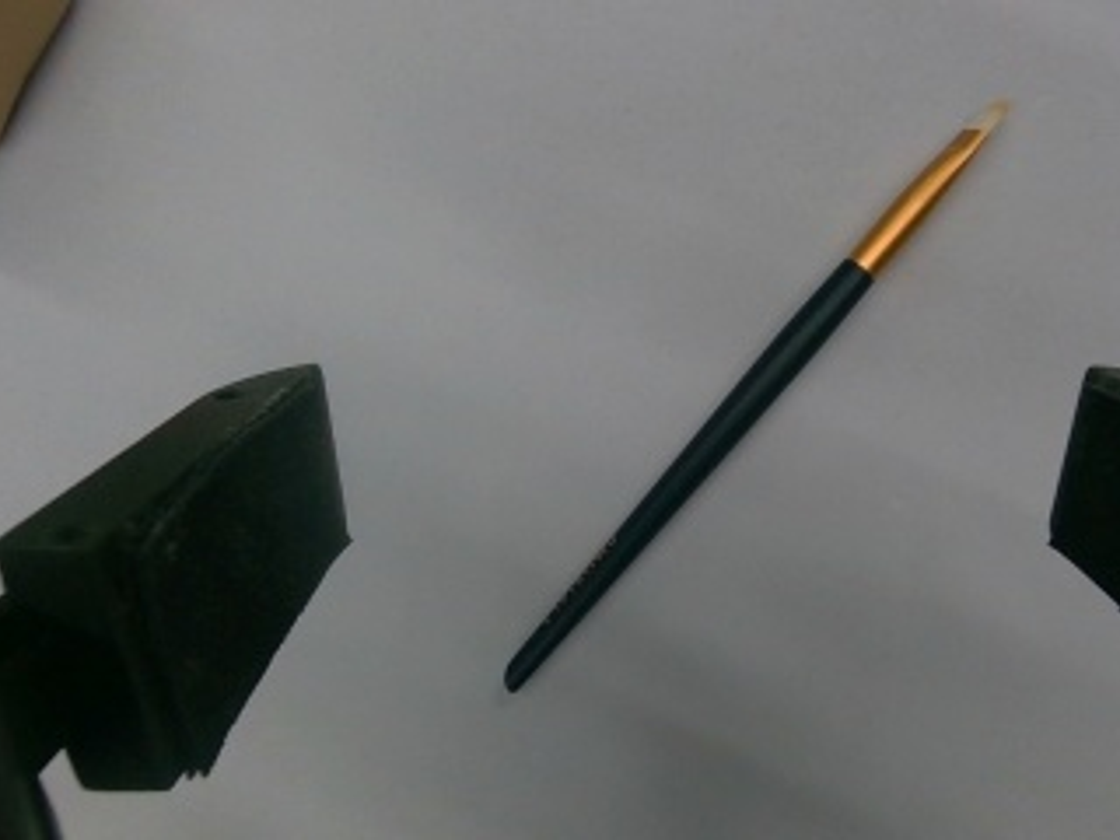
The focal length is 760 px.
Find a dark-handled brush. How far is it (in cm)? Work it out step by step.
Location: (740, 400)
Edge pixels: (505, 688), (998, 105)
Size in pixels = sqrt((998 - 505)^2 + (688 - 105)^2) = 764 px
Physical size: about 15.1 cm
Depth = focal length * physical size / size in pixels = 760 * 15.1 / 764 = 15.0 cm
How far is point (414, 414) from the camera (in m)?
0.16
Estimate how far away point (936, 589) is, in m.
0.15
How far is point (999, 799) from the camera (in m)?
0.15
